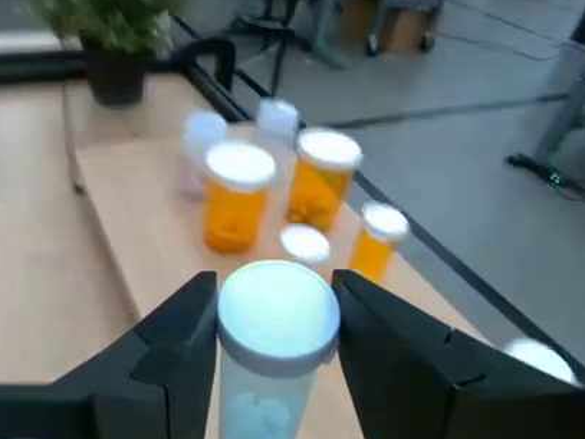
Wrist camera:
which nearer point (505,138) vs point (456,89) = point (505,138)
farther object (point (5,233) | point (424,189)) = point (424,189)
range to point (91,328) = 0.30 m
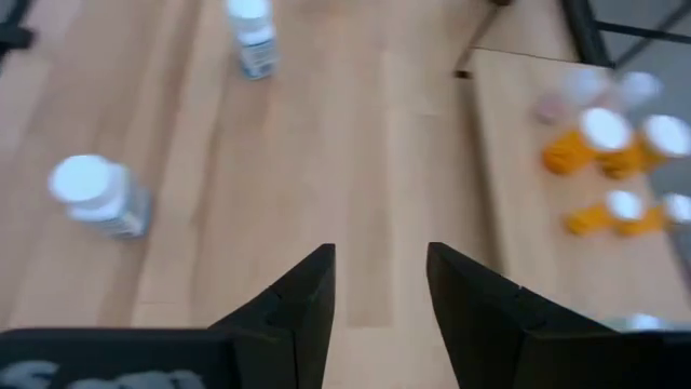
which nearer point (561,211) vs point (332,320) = point (332,320)
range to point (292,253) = 0.35 m
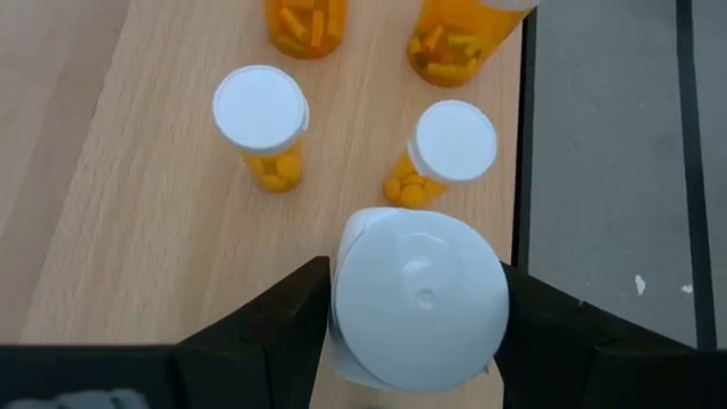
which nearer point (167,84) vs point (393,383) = point (393,383)
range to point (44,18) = 0.21 m
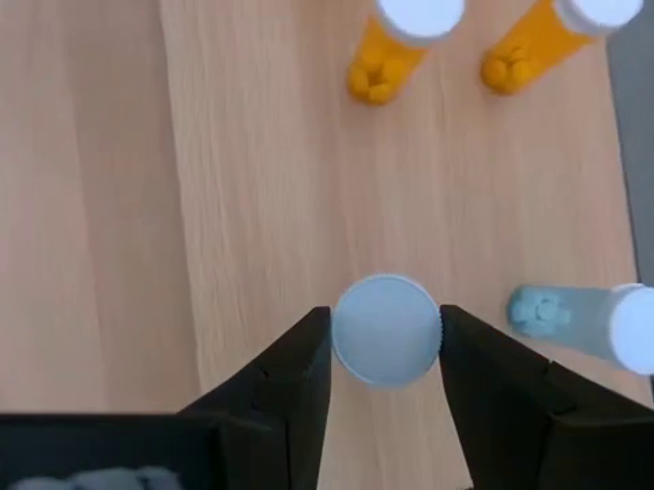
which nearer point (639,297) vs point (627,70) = point (639,297)
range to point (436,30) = 0.12 m
